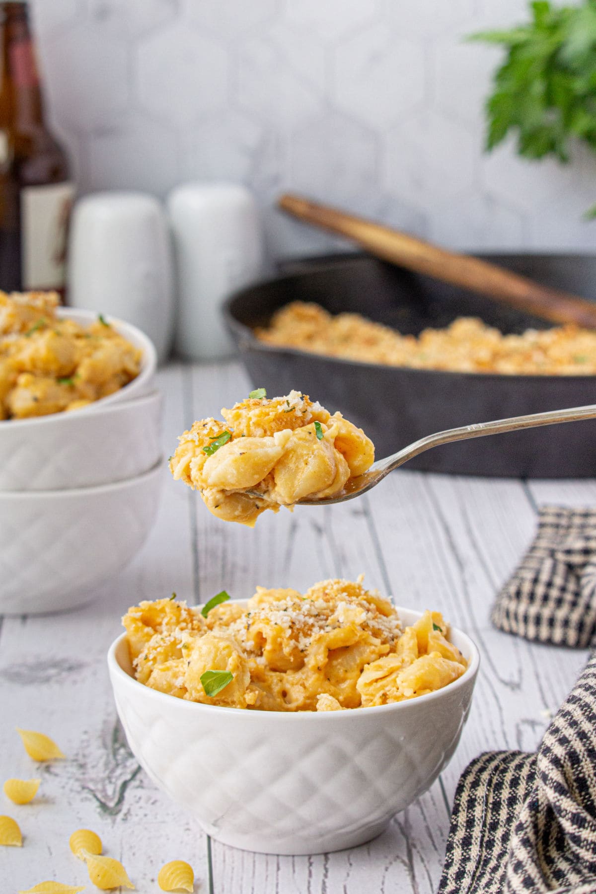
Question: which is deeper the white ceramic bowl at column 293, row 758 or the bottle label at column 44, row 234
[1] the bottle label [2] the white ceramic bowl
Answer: 1

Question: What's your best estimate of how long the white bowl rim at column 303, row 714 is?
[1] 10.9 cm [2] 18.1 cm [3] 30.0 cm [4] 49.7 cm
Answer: 1

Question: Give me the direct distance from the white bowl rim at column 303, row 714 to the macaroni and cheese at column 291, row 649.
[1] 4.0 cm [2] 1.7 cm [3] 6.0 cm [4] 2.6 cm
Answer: 1

